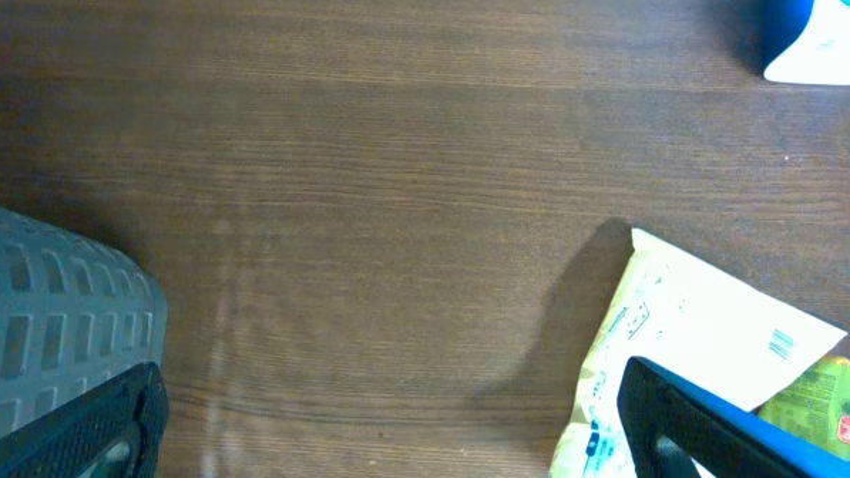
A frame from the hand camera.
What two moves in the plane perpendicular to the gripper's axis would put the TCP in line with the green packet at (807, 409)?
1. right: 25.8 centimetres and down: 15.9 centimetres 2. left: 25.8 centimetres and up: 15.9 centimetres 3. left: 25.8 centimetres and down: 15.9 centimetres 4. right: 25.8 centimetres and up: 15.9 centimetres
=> 1
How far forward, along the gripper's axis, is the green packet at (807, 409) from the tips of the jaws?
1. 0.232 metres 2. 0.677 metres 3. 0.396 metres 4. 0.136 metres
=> 4
